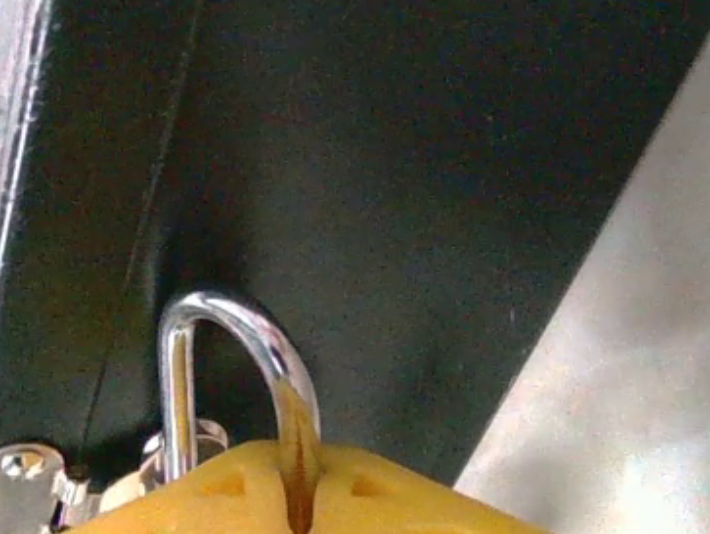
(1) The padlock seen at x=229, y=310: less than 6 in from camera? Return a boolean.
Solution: true
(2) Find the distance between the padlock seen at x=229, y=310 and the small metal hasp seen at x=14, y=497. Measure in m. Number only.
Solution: 0.047
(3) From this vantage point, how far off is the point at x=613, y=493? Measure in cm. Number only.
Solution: 11.7
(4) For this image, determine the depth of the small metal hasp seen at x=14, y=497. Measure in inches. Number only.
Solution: 4.2
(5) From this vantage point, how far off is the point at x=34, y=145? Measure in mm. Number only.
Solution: 72
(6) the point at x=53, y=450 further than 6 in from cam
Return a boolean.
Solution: false
